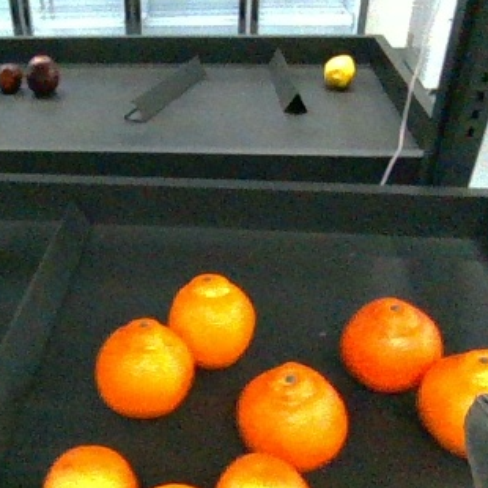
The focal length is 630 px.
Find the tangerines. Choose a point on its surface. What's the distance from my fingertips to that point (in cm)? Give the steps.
Where the fingertips would meet: at (205, 413), depth ≈ 10.0 cm
Tangerines: at (290, 414), depth ≈ 54.0 cm
Ahead = object depth - fingertip depth = 54.0 - 10.0 = 44.0 cm
Right of the fingertips ≈ 10.8 cm
Down from the fingertips ≈ 10.0 cm
Total distance = √(ahead² + right² + down²) = √(44.0² + 10.8² + 10.0²) = 46.4 cm
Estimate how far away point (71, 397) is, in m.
0.658
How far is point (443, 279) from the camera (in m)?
0.808
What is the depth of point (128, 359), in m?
0.599
